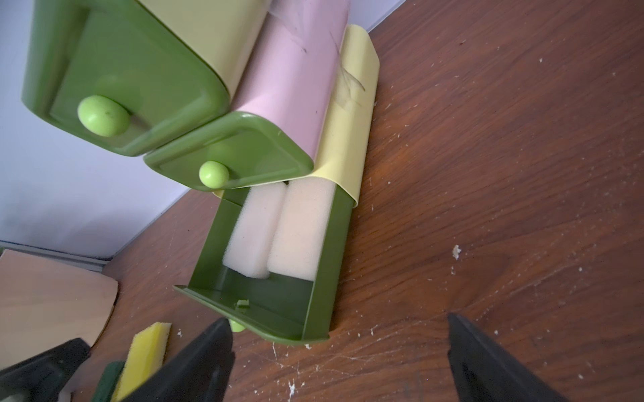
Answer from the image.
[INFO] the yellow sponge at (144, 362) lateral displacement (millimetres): left: 271
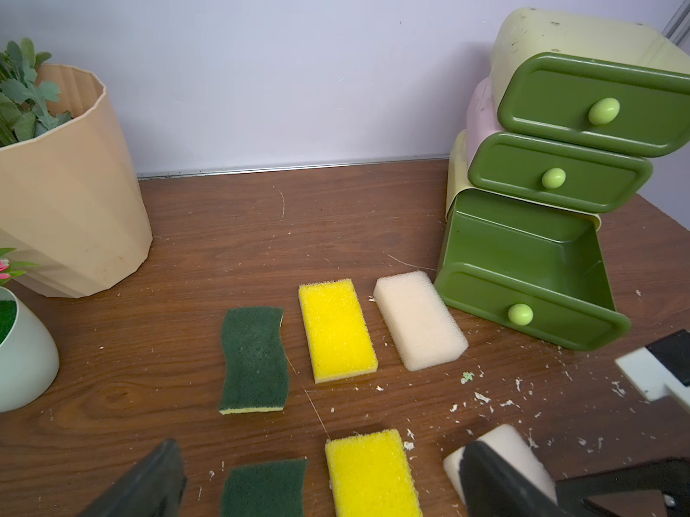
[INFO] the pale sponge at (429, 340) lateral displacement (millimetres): right: 126
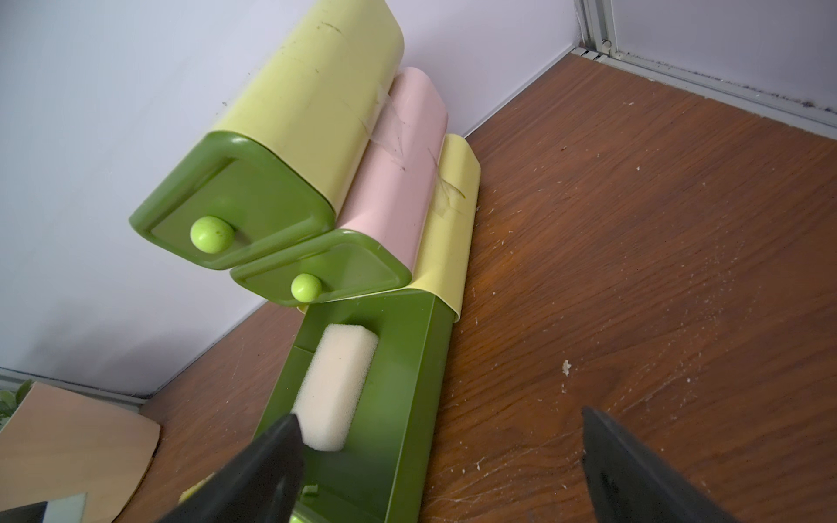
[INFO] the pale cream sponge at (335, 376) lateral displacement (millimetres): left: 102
